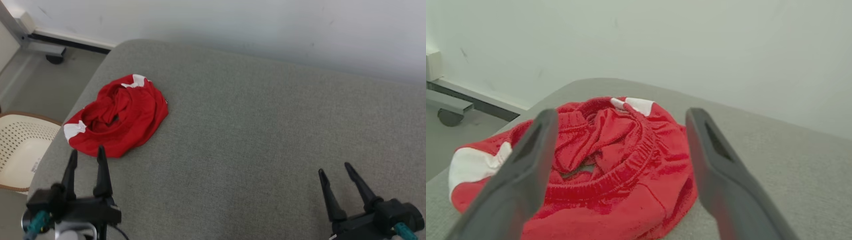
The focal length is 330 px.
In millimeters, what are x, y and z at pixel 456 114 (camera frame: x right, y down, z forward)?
(-528, -15, 897)

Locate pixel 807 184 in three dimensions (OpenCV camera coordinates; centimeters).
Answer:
(15.8, 6.0, 32.3)

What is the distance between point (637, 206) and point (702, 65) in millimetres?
482

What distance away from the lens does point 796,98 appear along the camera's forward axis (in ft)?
2.09

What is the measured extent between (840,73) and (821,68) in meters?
0.03

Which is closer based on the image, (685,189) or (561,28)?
(685,189)

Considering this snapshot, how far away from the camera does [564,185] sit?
0.806 feet

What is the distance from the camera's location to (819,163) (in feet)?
1.19

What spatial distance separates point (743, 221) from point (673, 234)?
0.19 meters

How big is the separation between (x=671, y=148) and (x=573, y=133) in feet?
0.29

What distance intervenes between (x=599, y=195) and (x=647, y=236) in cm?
4.5

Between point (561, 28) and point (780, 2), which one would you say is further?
point (561, 28)

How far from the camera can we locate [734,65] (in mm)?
643

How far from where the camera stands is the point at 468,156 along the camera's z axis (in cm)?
25.3

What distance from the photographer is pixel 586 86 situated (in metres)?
0.47

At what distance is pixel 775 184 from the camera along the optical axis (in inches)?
12.39

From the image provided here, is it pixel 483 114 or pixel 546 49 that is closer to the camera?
pixel 546 49

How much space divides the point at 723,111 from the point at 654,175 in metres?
0.21

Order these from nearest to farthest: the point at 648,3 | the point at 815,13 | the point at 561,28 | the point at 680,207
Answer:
the point at 680,207 → the point at 815,13 → the point at 648,3 → the point at 561,28

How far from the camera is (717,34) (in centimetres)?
62.5

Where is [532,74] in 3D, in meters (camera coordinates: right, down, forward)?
(-0.275, -0.116, 0.810)

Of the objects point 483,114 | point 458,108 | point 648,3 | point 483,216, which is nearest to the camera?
point 483,216

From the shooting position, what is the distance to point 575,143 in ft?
0.96
